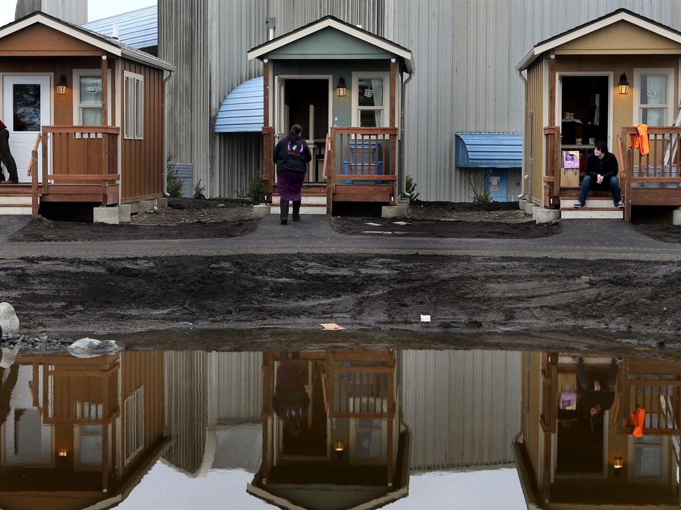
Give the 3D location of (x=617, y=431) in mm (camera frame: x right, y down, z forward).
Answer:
(1755, 1118, 7176)

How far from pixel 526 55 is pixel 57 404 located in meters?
16.3

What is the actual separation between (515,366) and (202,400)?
9.06 feet

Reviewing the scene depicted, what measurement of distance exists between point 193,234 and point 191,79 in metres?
13.7

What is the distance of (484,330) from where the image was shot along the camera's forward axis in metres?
11.4

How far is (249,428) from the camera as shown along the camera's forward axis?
7.32 meters

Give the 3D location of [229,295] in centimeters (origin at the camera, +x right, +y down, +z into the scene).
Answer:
(-127, 46, 1284)

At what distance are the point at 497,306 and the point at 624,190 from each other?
8223mm

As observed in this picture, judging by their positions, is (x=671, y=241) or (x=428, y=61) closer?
(x=671, y=241)

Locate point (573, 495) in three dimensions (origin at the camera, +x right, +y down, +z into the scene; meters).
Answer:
(1.21, 1.25, 5.88)

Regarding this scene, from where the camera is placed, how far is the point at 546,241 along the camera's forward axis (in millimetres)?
17262

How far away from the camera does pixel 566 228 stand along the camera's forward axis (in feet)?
61.6

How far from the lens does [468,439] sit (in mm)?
6968

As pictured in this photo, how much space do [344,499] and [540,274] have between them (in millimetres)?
8514

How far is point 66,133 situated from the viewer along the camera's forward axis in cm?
2050

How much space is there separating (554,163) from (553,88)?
1425mm

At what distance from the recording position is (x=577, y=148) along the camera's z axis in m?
21.9

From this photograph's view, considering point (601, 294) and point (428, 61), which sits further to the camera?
point (428, 61)

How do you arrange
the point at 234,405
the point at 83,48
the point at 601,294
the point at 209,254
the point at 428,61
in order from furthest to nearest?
1. the point at 428,61
2. the point at 83,48
3. the point at 209,254
4. the point at 601,294
5. the point at 234,405

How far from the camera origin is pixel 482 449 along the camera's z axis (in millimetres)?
6762

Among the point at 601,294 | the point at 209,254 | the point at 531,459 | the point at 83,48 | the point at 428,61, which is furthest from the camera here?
the point at 428,61

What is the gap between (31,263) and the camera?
14.3 metres

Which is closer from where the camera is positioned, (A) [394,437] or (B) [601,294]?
(A) [394,437]
